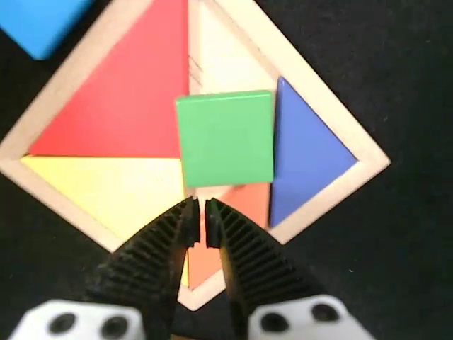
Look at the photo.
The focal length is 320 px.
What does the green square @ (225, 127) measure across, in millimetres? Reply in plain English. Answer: roughly 37 millimeters
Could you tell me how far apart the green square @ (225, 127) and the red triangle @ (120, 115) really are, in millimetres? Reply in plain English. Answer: I'd say 43 millimeters.
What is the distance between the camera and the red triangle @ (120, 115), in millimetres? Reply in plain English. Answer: The depth is 129 millimeters.
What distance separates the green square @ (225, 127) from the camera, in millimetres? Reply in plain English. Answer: It's 125 millimeters away.
